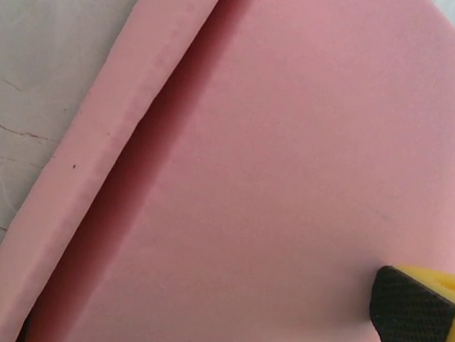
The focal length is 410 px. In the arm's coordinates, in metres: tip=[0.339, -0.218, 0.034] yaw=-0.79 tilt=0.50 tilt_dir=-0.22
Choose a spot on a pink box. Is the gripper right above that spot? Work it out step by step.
Pink box: pixel (288, 141)
Where the gripper would land: (170, 287)
Error right in the image ≈ 0.017 m
Error up in the image ≈ 0.035 m
Image right, in the arm's axes = (cos(yaw), sin(yaw)) = (cos(-0.79), sin(-0.79)) = (0.704, -0.710)
Image up, in the arm's axes = (-sin(yaw), cos(yaw)) = (0.710, 0.704)
Move = error right * image right + error up * image up = 0.017 * (0.704, -0.710) + 0.035 * (0.710, 0.704) = (0.037, 0.013) m
Target = tip + move = (0.339, -0.218) + (0.037, 0.013) = (0.376, -0.205) m
Length of the move = sqrt(0.037^2 + 0.013^2) = 0.039 m
Lined up (within 0.02 m)? 0.039 >= 0.02, so no
